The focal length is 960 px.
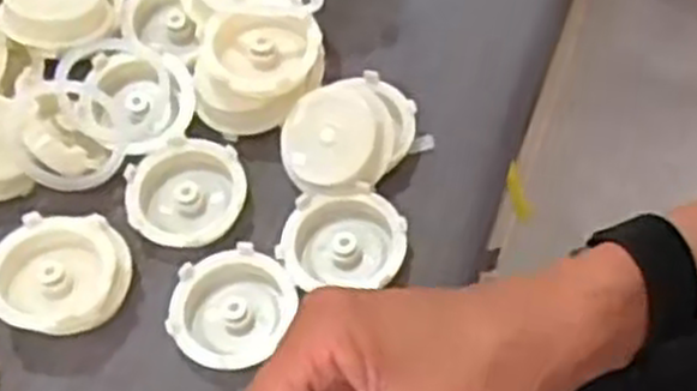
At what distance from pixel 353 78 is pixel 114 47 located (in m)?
0.126

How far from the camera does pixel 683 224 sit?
13.77 inches

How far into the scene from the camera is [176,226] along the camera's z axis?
479 mm

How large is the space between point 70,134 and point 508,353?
0.268m

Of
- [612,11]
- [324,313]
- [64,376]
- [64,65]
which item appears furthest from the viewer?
[612,11]

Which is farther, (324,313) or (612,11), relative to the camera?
(612,11)

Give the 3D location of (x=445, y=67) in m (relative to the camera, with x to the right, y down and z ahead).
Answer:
(0.054, -0.070, 0.529)

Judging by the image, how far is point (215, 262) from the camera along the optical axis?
0.455 meters

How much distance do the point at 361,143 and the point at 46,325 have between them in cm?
17.0

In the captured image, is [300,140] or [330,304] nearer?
[330,304]

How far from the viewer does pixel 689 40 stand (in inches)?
55.02

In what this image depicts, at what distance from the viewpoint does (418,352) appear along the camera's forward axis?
319 mm

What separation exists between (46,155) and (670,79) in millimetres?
1099

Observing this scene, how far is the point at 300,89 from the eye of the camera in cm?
48.4

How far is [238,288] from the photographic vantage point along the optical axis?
45.7 centimetres

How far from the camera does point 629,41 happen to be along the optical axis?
1.388 metres

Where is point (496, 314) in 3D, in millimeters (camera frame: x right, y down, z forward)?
(51, 41, 326)

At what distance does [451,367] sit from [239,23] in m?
0.241

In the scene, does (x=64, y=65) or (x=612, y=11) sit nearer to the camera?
(x=64, y=65)

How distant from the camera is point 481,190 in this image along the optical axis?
490 millimetres

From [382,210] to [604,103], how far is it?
949mm

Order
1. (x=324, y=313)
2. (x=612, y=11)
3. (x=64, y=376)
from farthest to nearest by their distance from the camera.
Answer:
(x=612, y=11) → (x=64, y=376) → (x=324, y=313)

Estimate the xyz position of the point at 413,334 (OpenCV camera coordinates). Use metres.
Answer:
(0.022, 0.047, 0.323)
